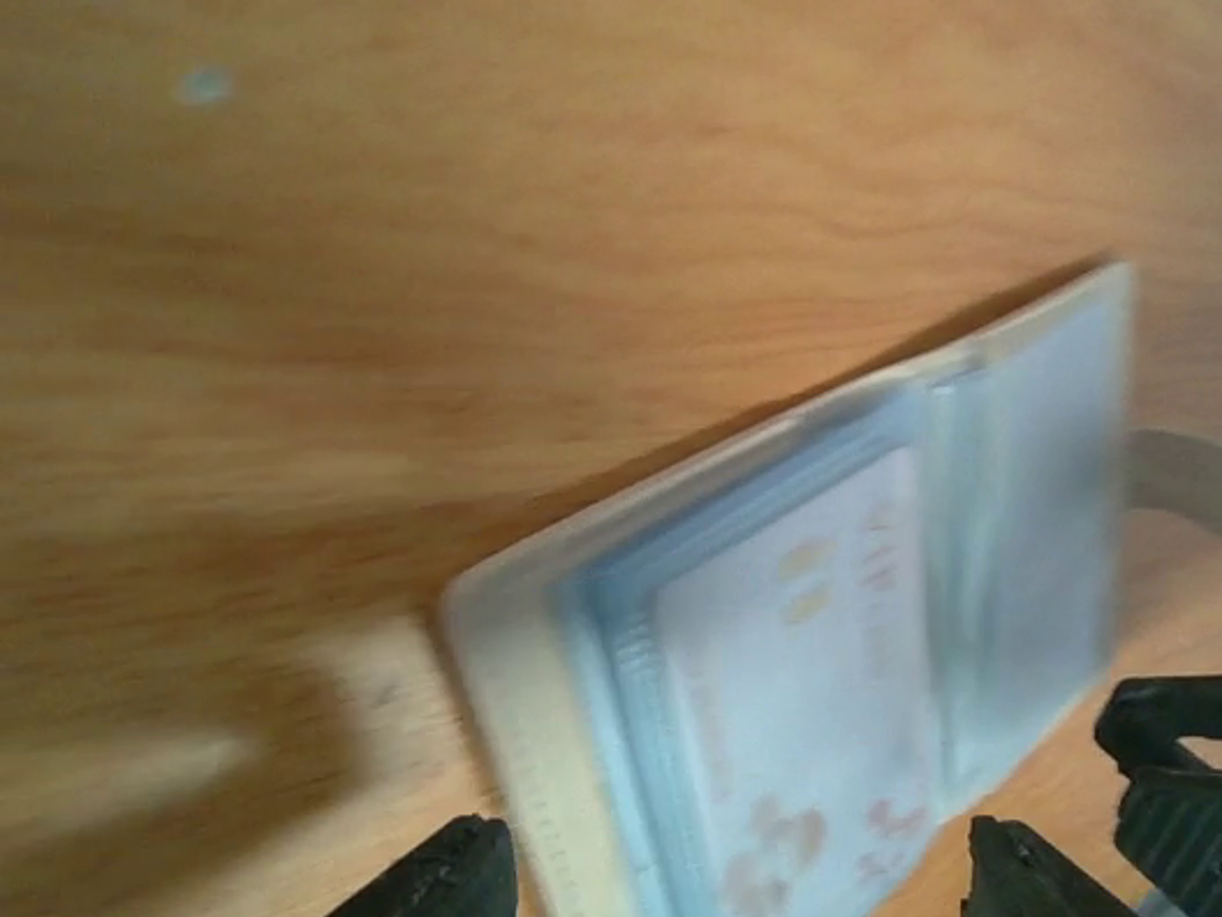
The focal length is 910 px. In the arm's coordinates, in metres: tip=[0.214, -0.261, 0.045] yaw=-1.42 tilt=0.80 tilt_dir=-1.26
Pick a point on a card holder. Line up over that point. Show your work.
Card holder: at (702, 607)
Going straight down, the gripper lands at: (569, 755)
Error right in the image ~ 0.020 m
Error up in the image ~ 0.016 m
Image right, in the arm's axes = (cos(yaw), sin(yaw)) = (cos(-1.42), sin(-1.42)) = (0.150, -0.989)
Image up, in the arm's axes = (-sin(yaw), cos(yaw)) = (0.989, 0.150)
Move = error right * image right + error up * image up = 0.020 * (0.150, -0.989) + 0.016 * (0.989, 0.150) = (0.019, -0.017) m
Goal = tip + move = (0.214, -0.261) + (0.019, -0.017) = (0.233, -0.278) m
Distance to move = sqrt(0.019**2 + (-0.017)**2) = 0.025 m
Lined up before moving (within 0.02 m)? 0.025 >= 0.02, so no
